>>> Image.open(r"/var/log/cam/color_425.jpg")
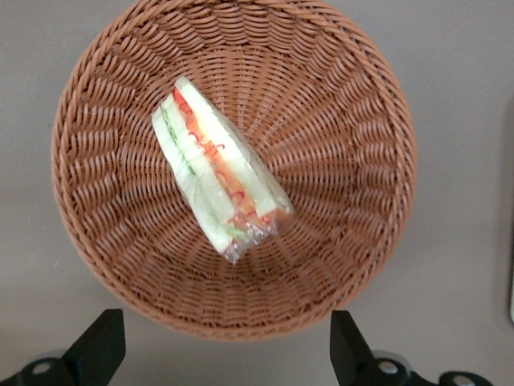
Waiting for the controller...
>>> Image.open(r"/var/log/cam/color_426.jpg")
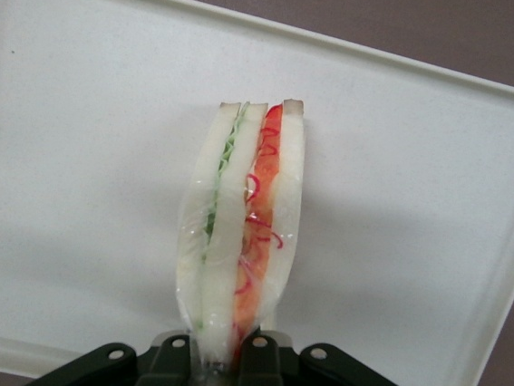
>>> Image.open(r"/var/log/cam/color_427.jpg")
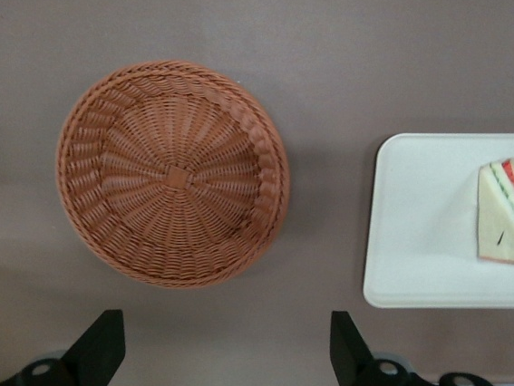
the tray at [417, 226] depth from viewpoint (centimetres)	50.8
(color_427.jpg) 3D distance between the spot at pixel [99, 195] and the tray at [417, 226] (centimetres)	45.2
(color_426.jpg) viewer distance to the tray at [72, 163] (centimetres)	22.7
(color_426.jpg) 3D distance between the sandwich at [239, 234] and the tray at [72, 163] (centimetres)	14.6
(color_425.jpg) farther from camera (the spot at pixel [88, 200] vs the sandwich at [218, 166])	spot at pixel [88, 200]
